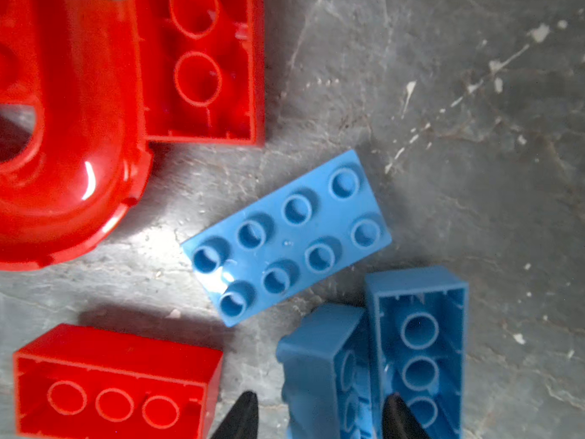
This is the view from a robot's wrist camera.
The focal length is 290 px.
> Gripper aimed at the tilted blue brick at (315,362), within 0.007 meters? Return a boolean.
False
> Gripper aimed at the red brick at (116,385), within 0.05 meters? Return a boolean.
False
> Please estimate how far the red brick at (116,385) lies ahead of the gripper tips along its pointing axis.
Approximately 0.008 meters
